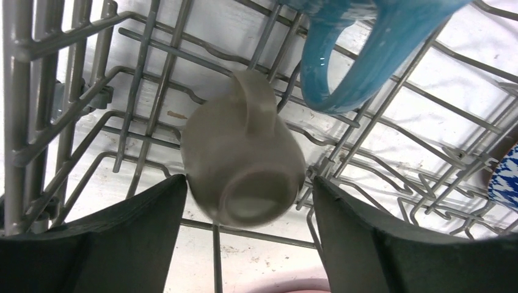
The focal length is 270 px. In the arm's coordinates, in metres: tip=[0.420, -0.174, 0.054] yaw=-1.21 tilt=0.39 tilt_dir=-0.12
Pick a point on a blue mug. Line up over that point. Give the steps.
Blue mug: pixel (408, 18)
Spot straight below the gripper: (248, 179)
Offset right in the picture ≈ 0.028 m
Offset up in the picture ≈ 0.087 m
Picture right, in the arm's axes = (cos(yaw), sin(yaw)) = (cos(-1.21), sin(-1.21)) = (0.353, -0.936)
Picture up, in the arm's axes = (-sin(yaw), cos(yaw)) = (0.936, 0.353)
Move = offset right × picture right + offset up × picture up = 0.028 × (0.353, -0.936) + 0.087 × (0.936, 0.353) = (0.091, 0.005) m
New position = tip + move = (0.420, -0.174) + (0.091, 0.005) = (0.511, -0.169) m
Length of the move = √(0.091² + 0.005²) = 0.091 m
Lined up already (within 0.02 m)? 0.091 ≥ 0.02, so no
